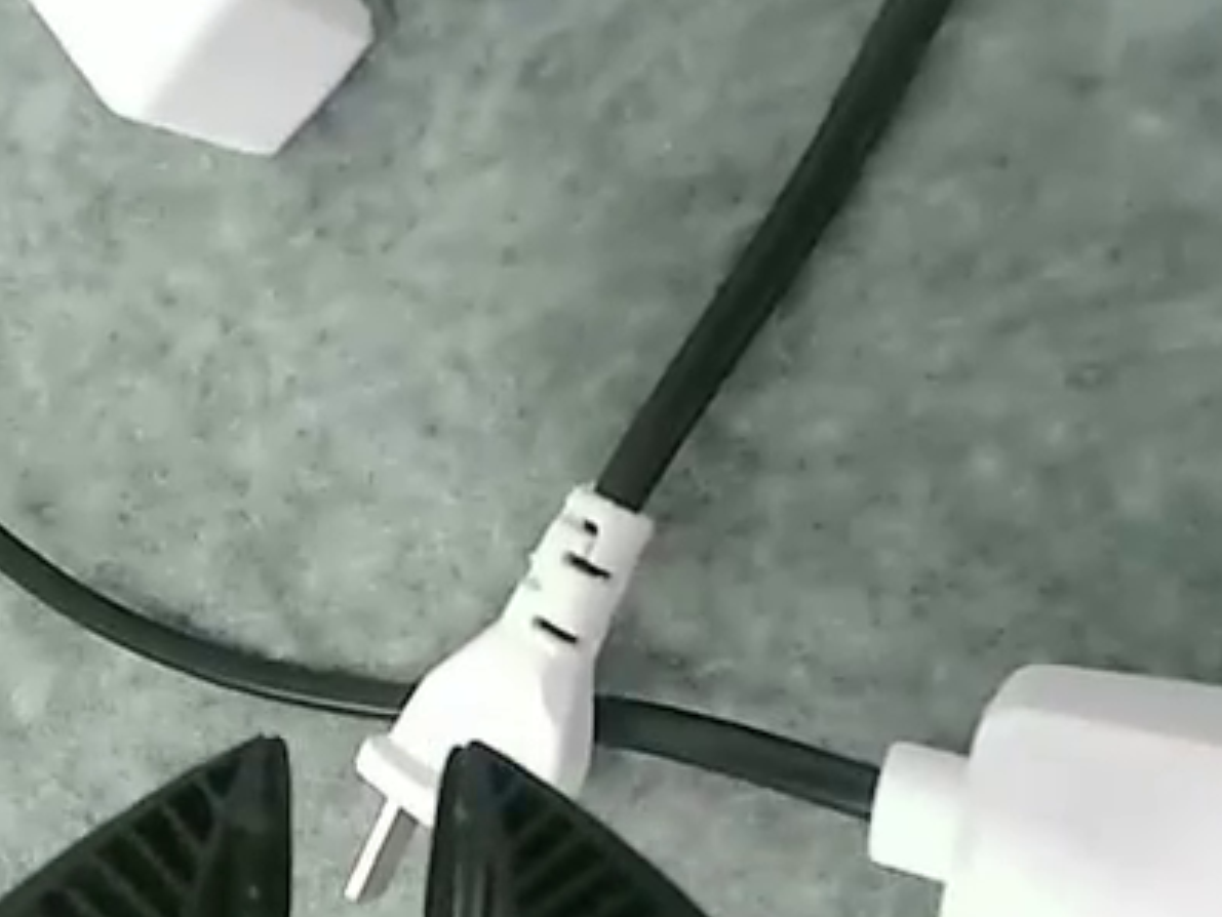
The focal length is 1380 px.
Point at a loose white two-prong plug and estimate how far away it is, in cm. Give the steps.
Location: (509, 687)
Edges: (443, 662), (583, 777)
Apparent span = √((583 - 443)² + (777 - 662)²) = 181 px
Real span ≈ 1.9 cm
Depth = focal length × real span / apparent span = 1380 × 1.9 / 181 = 14.5 cm
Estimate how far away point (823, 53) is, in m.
0.13
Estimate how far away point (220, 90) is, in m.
0.14
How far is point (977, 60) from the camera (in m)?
0.13
